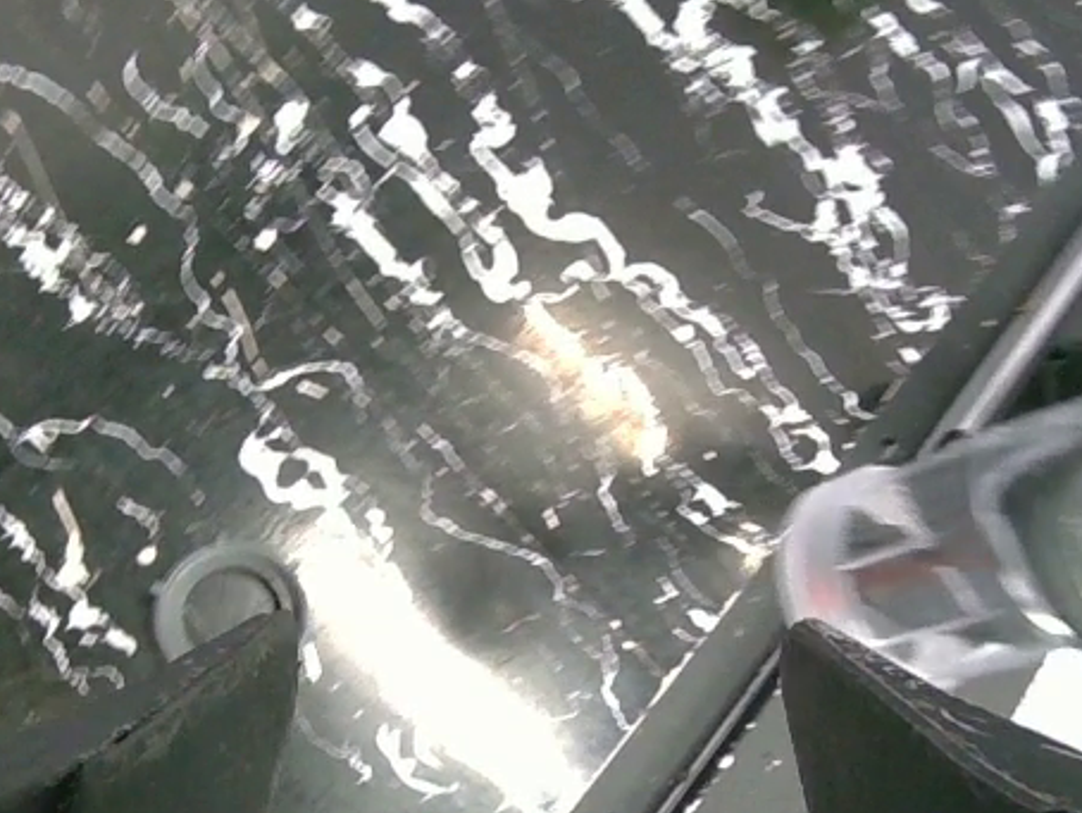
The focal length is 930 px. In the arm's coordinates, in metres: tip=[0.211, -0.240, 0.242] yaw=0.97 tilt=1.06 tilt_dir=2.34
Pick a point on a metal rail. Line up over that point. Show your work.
Metal rail: at (689, 768)
Going straight down, the gripper lands at: (335, 646)
Error right in the picture ≈ 0.160 m
Error up in the picture ≈ -0.051 m
Picture right, in the arm's axes = (cos(yaw), sin(yaw)) = (cos(0.97), sin(0.97)) = (0.565, 0.825)
Picture up, in the arm's axes = (-sin(yaw), cos(yaw)) = (-0.825, 0.565)
Move = error right * picture right + error up * picture up = 0.160 * (0.565, 0.825) + (-0.051) * (-0.825, 0.565) = (0.132, 0.103) m
Goal = tip + move = (0.211, -0.240) + (0.132, 0.103) = (0.343, -0.137) m
Length of the move = sqrt(0.132^2 + 0.103^2) = 0.167 m
Lined up before moving (within 0.02 m)? 0.167 >= 0.02, so no
